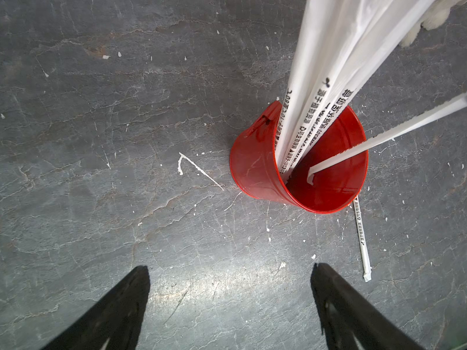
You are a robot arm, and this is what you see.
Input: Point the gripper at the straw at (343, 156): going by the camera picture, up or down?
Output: Up
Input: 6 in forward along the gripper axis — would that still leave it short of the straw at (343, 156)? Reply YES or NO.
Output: NO
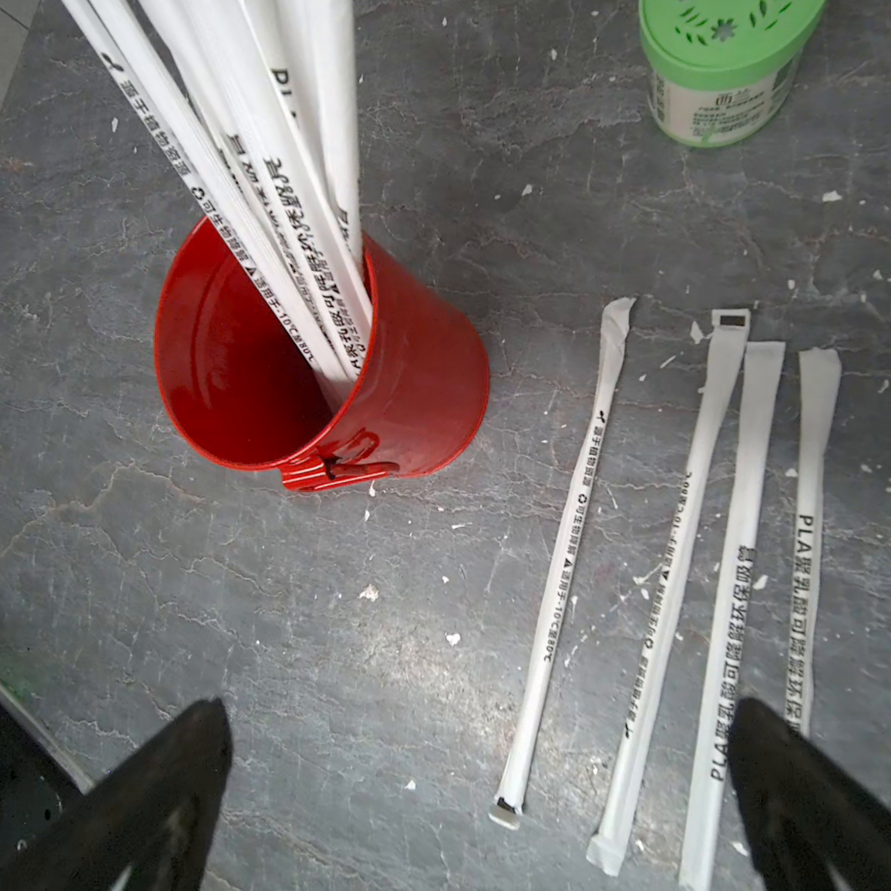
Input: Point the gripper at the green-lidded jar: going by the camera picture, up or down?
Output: Up
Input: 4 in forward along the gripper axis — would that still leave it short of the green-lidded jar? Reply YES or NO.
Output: YES
